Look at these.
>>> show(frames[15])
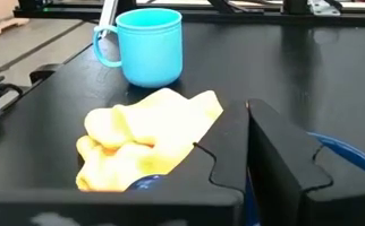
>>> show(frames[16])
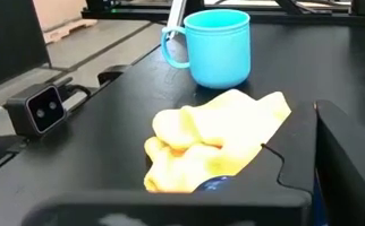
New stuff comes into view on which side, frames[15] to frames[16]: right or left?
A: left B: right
A: left
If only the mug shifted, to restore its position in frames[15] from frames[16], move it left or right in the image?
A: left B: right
A: left
